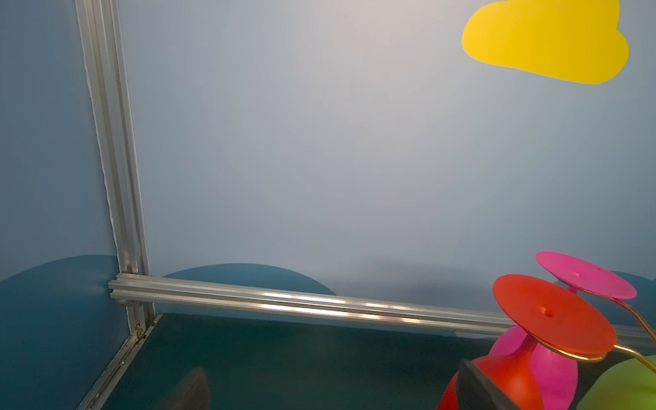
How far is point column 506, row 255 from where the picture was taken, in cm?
53.5 cm
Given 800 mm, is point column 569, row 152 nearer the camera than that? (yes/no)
yes
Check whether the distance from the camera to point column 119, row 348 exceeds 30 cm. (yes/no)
yes
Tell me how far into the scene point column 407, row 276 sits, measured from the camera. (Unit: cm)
54.5 cm
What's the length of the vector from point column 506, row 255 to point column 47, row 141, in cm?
72.4 cm
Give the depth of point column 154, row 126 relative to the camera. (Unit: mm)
432 mm
